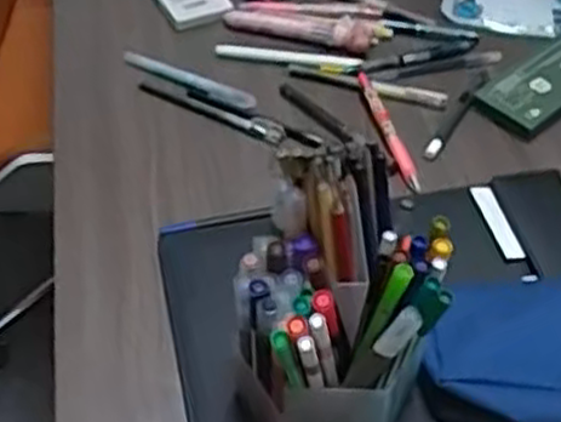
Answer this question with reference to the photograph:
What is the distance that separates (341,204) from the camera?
45.9 centimetres

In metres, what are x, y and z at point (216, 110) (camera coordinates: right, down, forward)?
(-0.056, -0.088, 0.770)

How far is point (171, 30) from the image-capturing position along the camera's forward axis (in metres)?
0.875

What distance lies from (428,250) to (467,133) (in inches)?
13.12

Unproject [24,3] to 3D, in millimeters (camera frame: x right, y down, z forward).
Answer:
(-394, -320, 1377)

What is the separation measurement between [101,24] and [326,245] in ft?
1.445

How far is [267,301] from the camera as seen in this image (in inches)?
18.35

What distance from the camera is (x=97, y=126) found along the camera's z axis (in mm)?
847

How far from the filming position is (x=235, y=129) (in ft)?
2.474

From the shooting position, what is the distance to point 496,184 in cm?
69.7

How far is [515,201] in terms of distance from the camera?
2.301 ft

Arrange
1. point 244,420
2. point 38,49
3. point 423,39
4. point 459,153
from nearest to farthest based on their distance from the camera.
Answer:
point 244,420, point 459,153, point 423,39, point 38,49

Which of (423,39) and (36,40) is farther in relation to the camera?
(36,40)

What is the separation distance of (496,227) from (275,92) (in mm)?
231

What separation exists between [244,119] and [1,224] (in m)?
0.780

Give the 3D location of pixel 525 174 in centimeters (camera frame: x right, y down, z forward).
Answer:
(19.9, -3.0, 69.9)

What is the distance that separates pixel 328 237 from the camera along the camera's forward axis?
47.6 centimetres

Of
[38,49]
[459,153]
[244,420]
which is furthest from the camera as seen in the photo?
[38,49]

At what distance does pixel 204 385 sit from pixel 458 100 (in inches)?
13.52

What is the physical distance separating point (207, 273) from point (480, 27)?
1.312 ft

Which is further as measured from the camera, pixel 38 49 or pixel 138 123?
pixel 38 49

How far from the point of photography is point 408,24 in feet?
2.794

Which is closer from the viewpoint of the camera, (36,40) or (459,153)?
(459,153)
